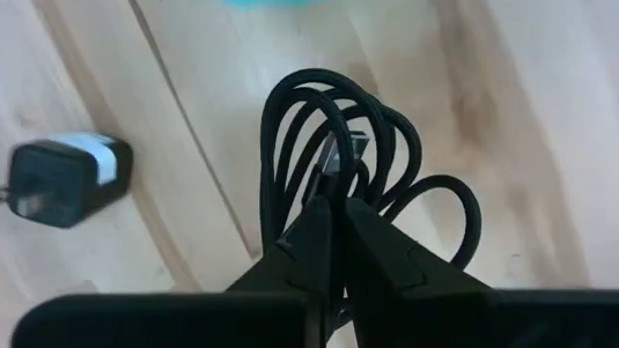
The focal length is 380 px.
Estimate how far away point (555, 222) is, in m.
0.169
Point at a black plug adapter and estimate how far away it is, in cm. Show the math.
Position in the image: (69, 167)
Edges: (55, 225), (73, 133)
Apparent size = √((73 - 55)² + (225 - 133)²) = 94 px
Real size ≈ 4.0 cm
Depth = focal length · real size / apparent size = 380 · 4.0 / 94 = 16.2 cm
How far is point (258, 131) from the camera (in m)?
0.176
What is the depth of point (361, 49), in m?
0.164
